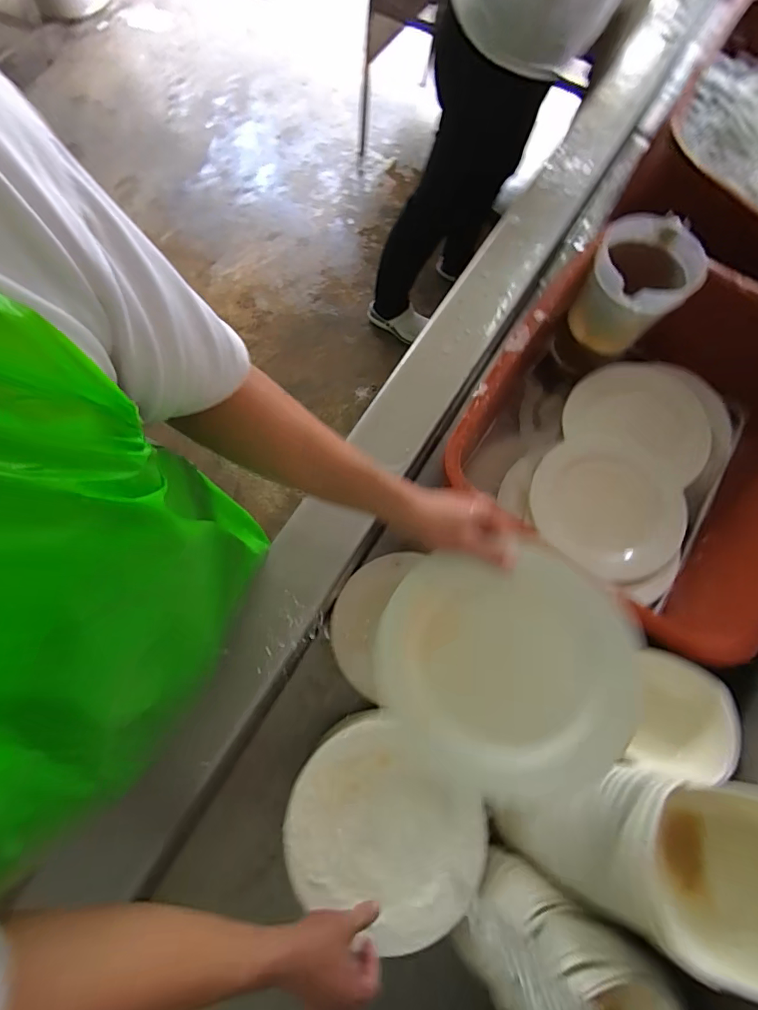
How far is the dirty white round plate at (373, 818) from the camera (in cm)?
56.9
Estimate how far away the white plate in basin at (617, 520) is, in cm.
74.7
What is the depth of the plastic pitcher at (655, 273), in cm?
72.2
